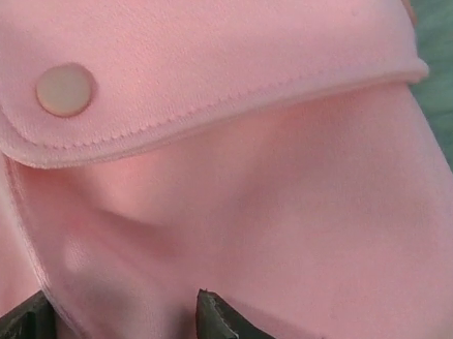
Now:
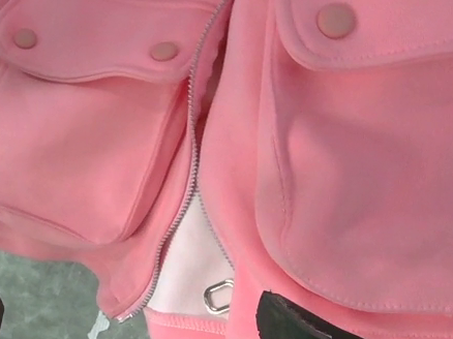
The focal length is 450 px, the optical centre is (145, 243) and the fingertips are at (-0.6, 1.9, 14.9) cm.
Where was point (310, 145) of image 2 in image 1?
[88, 256]
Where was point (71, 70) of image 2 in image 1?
out of view
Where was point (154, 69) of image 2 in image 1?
out of view
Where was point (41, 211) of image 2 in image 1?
out of view
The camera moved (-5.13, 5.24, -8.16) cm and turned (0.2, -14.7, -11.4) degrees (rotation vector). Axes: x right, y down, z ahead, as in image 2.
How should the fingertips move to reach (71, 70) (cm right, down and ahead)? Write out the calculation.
Same point in image 1: out of view, so can't triangulate
Depth by eye ≈ 30.1 cm
Right of the camera = (x - centre x) · depth / focal length = (71 - 145) · 30.1 / 450 = -4.9 cm
Down from the camera = (y - centre y) · depth / focal length = (70 - 243) · 30.1 / 450 = -11.6 cm
From the fingertips = (right, down, depth) - fingertips = (-4.9, -11.6, 30.1) - (-0.6, 1.9, 14.9) = (-4.3, -13.5, 15.2) cm
If I closed now, would that point be between the fingertips? no
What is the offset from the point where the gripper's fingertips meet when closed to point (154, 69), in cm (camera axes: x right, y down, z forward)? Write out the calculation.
Same point in image 1: out of view, so can't triangulate
Depth by eye ≈ 25.7 cm
Right of the camera = (x - centre x) · depth / focal length = (154 - 145) · 25.7 / 450 = 0.5 cm
Down from the camera = (y - centre y) · depth / focal length = (69 - 243) · 25.7 / 450 = -9.9 cm
From the fingertips = (right, down, depth) - fingertips = (0.5, -9.9, 25.7) - (-0.6, 1.9, 14.9) = (1.1, -11.8, 10.8) cm
If I closed now, would that point be between the fingertips? no
